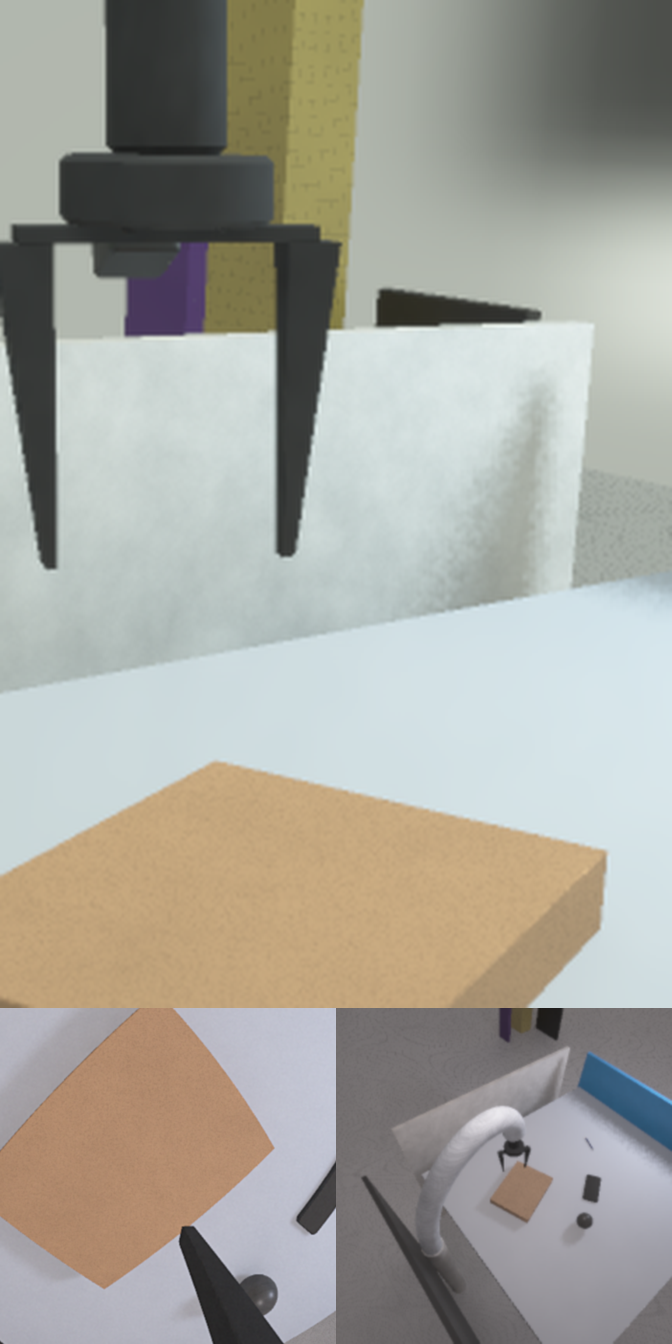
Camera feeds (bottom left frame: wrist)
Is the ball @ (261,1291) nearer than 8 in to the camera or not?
no

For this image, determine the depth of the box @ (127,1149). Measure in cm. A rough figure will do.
24 cm

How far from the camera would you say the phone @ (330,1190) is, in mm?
376 mm

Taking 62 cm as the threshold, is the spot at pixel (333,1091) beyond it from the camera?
no

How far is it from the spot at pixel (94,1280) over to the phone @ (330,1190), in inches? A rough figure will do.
14 in

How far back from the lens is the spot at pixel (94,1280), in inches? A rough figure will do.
11 in

